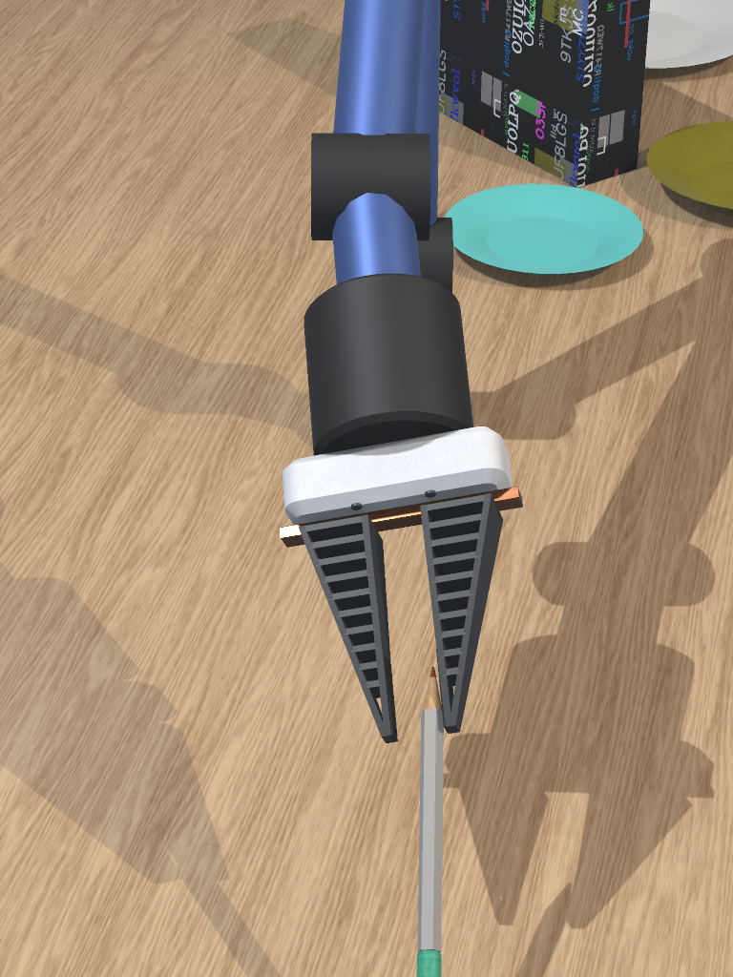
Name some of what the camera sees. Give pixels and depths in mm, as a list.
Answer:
- pencil (430, 834): 959 mm

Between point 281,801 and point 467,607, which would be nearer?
point 467,607

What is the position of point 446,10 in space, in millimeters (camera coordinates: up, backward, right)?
(367, -1744, 61)

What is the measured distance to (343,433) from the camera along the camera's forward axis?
1019 mm

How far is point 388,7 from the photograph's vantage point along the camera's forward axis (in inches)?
44.42

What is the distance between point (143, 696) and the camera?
3.846 ft

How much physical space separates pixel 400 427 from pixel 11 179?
750 mm

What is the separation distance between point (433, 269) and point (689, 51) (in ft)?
2.234

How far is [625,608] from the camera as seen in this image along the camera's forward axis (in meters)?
1.241

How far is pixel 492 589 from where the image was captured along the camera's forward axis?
4.116 feet

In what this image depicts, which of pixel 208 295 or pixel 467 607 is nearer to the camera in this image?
pixel 467 607

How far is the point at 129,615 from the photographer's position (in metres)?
1.231

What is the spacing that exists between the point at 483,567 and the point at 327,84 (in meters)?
0.915

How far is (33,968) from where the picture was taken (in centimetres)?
101.0

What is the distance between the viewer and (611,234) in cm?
159.8

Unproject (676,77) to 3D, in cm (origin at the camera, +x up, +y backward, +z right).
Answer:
(33.5, -185.6, 25.3)

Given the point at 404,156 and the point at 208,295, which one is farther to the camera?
the point at 208,295

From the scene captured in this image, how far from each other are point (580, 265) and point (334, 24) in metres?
0.497
